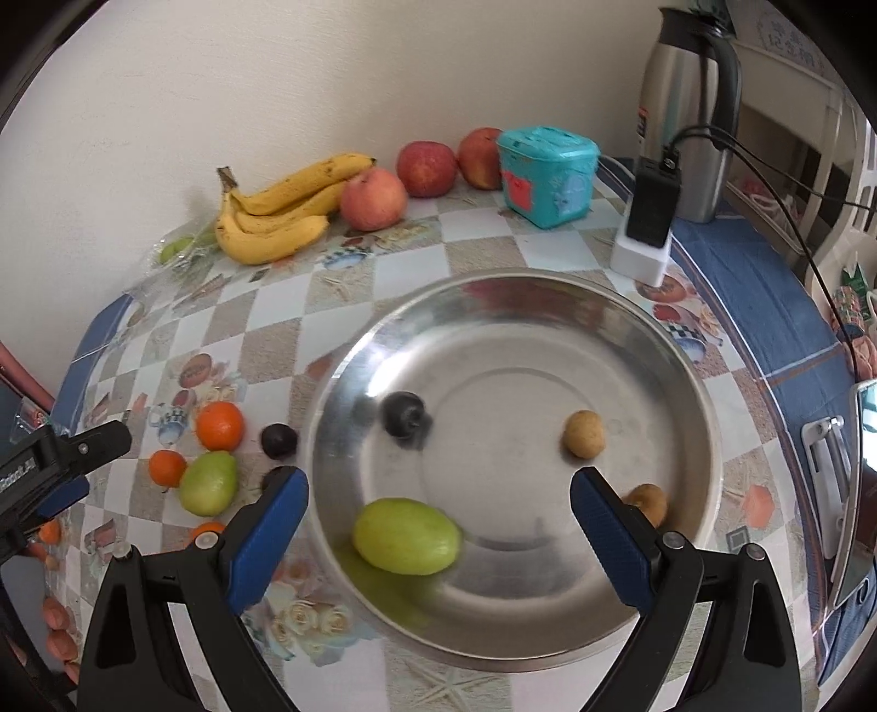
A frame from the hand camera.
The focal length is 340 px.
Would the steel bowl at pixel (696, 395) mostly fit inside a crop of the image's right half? Yes
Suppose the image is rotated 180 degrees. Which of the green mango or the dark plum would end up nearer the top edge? The green mango
